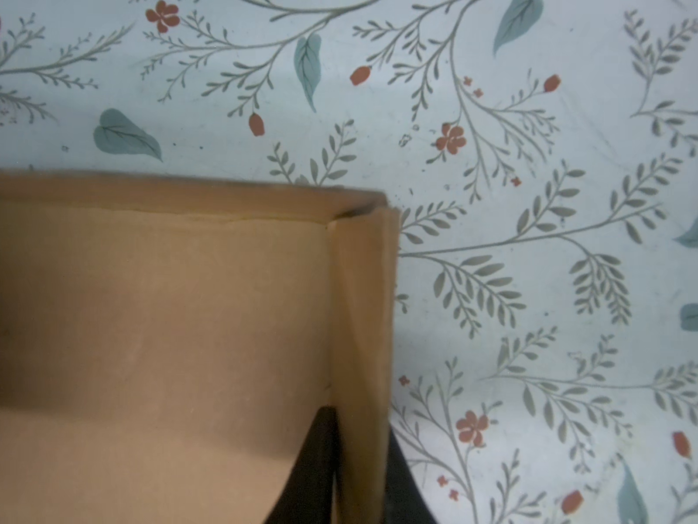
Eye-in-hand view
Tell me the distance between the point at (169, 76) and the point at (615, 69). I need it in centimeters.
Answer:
Around 20 cm.
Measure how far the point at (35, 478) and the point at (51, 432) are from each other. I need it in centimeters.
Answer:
Estimated: 2 cm.
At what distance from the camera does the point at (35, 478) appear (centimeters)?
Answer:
Depth: 11 cm.
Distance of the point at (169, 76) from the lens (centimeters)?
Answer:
Somewhere near 13 cm.
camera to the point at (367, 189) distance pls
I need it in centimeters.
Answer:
The depth is 13 cm.
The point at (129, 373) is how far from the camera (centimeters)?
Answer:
I'd estimate 11 cm.
